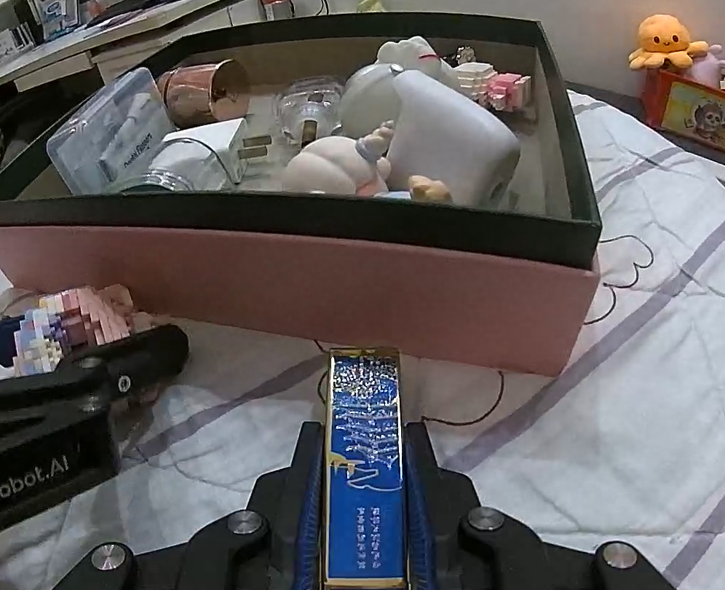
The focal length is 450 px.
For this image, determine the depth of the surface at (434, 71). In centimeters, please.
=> 20.5 cm
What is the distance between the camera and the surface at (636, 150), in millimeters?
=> 218 mm
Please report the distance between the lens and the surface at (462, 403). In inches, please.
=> 5.1 in
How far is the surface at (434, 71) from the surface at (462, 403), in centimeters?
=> 16.4 cm
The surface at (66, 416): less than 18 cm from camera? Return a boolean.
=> true
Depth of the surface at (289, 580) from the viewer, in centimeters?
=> 6.2 cm
